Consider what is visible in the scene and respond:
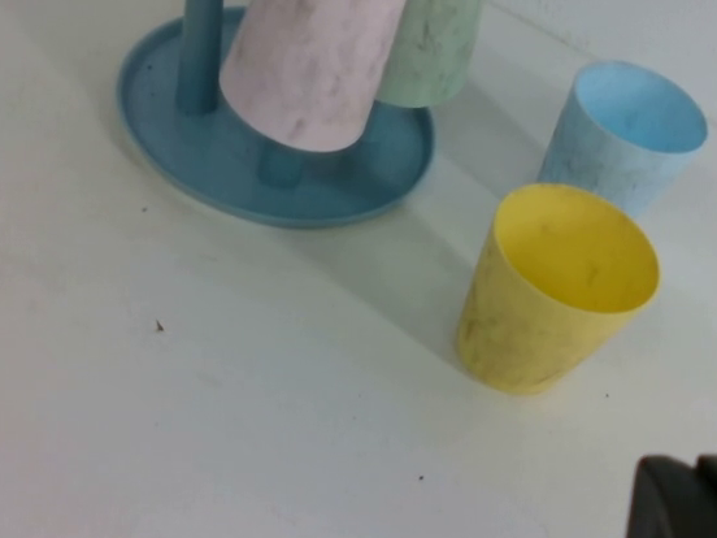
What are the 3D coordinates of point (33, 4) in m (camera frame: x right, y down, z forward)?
(-0.202, -0.164, 0.500)

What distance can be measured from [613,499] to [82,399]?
24.4cm

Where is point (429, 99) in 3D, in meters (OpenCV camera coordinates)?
(0.038, -0.091, 0.425)

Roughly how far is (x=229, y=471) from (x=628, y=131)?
0.985ft

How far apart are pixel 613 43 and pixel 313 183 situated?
0.295 metres

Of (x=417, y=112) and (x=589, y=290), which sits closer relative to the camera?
(x=589, y=290)

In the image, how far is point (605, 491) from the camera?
36.2 centimetres

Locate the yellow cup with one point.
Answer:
[555, 287]

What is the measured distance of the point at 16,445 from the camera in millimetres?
315

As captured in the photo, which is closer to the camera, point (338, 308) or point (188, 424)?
point (188, 424)

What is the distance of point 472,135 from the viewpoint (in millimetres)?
520

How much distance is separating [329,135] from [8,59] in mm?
213

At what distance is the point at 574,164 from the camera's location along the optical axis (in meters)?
0.428

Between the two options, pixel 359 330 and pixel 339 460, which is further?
pixel 359 330

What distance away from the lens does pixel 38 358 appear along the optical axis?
34.2cm

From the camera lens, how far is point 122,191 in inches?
16.41

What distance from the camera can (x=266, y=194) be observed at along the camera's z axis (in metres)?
0.434

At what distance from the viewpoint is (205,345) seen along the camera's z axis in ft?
1.200
